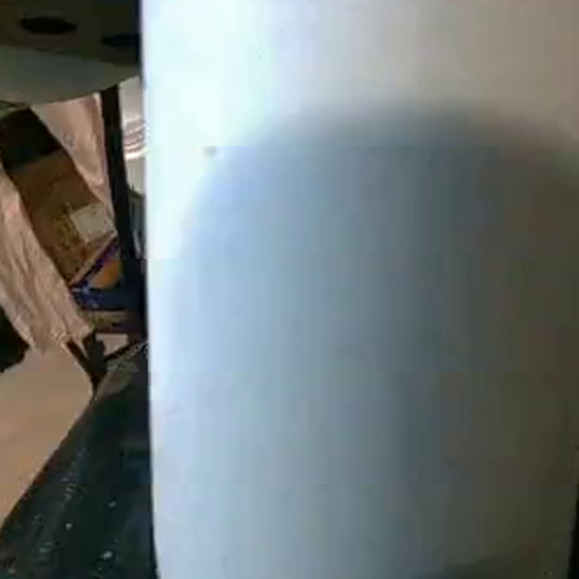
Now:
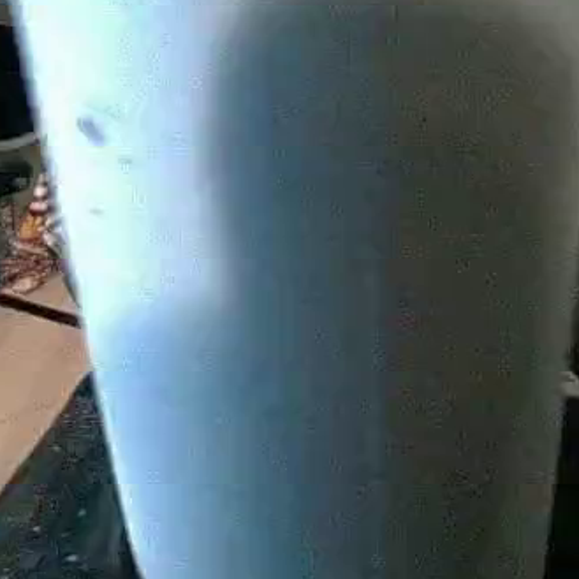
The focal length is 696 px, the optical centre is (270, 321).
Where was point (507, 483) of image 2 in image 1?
on the gripper
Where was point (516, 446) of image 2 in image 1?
on the gripper
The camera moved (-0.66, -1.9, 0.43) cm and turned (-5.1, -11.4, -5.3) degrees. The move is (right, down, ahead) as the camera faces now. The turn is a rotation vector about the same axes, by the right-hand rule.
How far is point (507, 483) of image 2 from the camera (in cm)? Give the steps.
Match in image 1: it moves with the camera, so can't triangulate
Estimated depth ≈ 6.3 cm
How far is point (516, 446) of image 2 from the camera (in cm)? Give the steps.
Match in image 1: it moves with the camera, so can't triangulate
Estimated depth ≈ 6.2 cm
